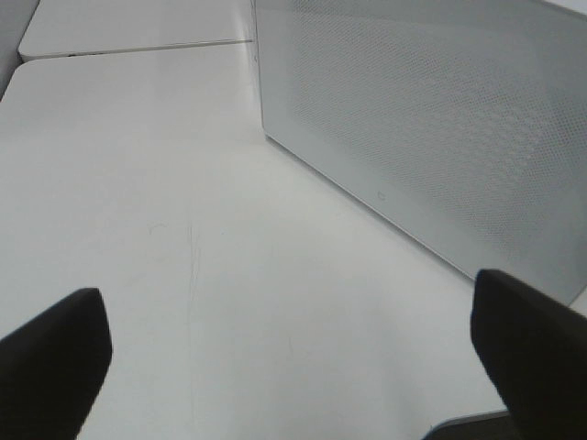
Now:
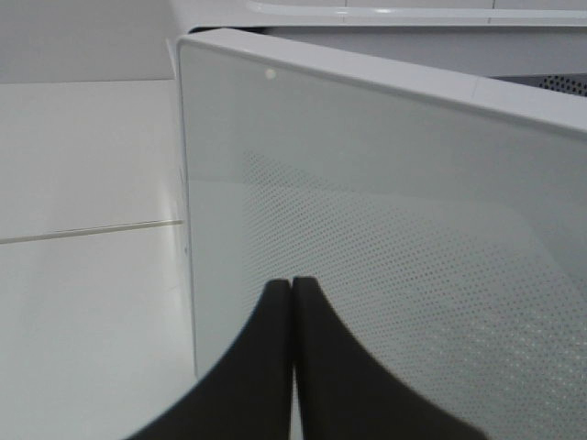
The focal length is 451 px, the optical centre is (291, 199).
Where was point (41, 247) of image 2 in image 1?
[155, 55]
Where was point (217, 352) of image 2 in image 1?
[275, 109]
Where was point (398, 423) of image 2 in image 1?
on the gripper
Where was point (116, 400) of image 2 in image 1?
[216, 141]
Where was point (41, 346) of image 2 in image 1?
[168, 113]
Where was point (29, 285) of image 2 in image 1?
[153, 79]
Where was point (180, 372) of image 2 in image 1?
[253, 131]
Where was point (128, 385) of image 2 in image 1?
[223, 135]
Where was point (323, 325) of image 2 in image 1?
on the gripper
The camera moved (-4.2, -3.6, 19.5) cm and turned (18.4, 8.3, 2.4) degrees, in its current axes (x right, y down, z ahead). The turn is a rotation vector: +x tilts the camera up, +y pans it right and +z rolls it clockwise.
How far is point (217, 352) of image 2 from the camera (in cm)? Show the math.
In image 1: (275, 109)
Lens distortion: small
With the camera's turn undone = (275, 109) rotated by (-18.4, -8.3, -2.4) degrees = (208, 257)
Shift in y = 257 - 352 = -95 px
Pixels from centre = 257 - 199 = 58 px
Depth = (focal length · move down - pixels from centre · move ahead) / shift = (451 · (-3.6) - 58 · 19.5) / (-95) = (-1623.6 - 1131) / (-95) = -2754.6 / (-95) = 29.0 cm
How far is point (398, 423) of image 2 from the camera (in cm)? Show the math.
In image 1: it moves with the camera, so can't triangulate
Depth by eye ≈ 6.0 cm
